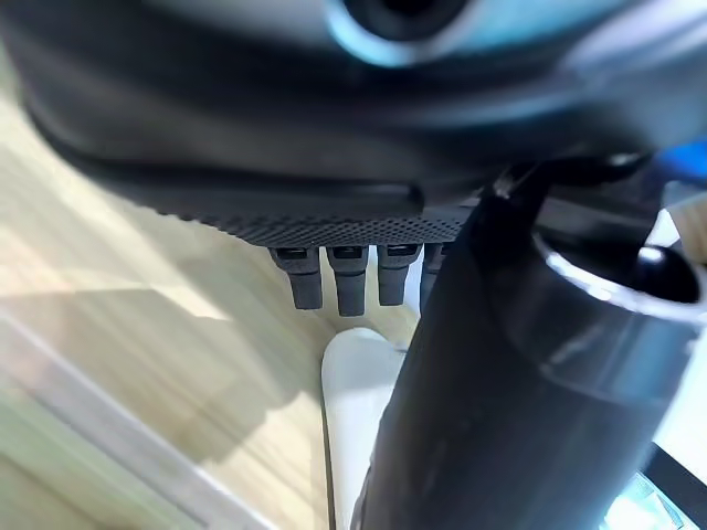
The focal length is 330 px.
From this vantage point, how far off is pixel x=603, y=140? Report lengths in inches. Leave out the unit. 2.1
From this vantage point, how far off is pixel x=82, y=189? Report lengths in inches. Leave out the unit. 5.7
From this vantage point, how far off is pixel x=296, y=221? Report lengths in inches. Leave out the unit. 3.0
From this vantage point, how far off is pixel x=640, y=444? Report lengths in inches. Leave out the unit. 2.3
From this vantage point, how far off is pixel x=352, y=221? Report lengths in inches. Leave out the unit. 3.1
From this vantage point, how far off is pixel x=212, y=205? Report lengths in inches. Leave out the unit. 2.6
